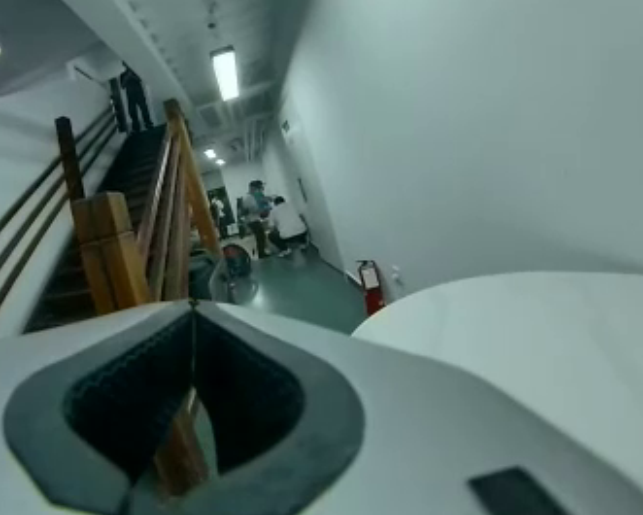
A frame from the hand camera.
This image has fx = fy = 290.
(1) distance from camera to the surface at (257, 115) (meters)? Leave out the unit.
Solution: 4.27
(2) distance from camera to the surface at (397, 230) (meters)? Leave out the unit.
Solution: 1.77
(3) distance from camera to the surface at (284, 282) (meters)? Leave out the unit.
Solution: 3.67
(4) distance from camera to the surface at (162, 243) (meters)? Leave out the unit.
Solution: 1.46
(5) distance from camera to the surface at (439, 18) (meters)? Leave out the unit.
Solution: 0.76
